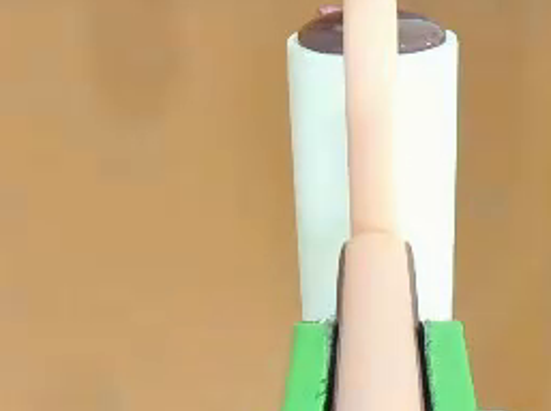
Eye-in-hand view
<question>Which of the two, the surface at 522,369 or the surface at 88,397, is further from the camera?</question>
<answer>the surface at 522,369</answer>
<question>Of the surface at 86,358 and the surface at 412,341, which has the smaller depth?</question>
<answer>the surface at 412,341</answer>
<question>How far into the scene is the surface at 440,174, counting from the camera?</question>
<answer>17.9 cm</answer>
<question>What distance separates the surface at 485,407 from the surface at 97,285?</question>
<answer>38.7 cm</answer>
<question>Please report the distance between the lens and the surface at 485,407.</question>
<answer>64.7 cm</answer>
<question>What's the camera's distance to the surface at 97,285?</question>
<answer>41.3 cm</answer>
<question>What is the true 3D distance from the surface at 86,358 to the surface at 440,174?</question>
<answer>28.5 cm</answer>
